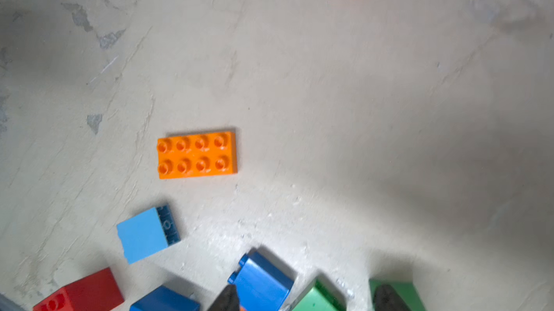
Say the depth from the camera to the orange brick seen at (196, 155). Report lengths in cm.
About 21.1 cm.
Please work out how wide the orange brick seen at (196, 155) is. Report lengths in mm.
About 31 mm.
